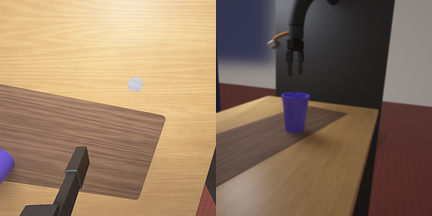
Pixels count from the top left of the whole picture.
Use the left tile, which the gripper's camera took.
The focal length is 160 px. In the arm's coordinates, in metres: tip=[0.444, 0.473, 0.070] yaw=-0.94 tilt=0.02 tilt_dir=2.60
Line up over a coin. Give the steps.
Coin: at (135, 84)
Where the gripper would land: (142, 97)
Offset right in the image ≈ -0.011 m
Offset up in the image ≈ 0.022 m
Image right, in the arm's axes = (cos(yaw), sin(yaw)) = (cos(-0.94), sin(-0.94)) = (0.590, -0.808)
Image up, in the arm's axes = (-sin(yaw), cos(yaw)) = (0.808, 0.590)
Move = offset right · image right + offset up · image up = -0.011 · (0.590, -0.808) + 0.022 · (0.808, 0.590) = (0.011, 0.022) m
New position = tip + move = (0.444, 0.473) + (0.011, 0.022) = (0.455, 0.495) m
Distance to move = √(0.011² + 0.022²) = 0.025 m
Already lined up (within 0.02 m)? 0.025 ≥ 0.02, so no
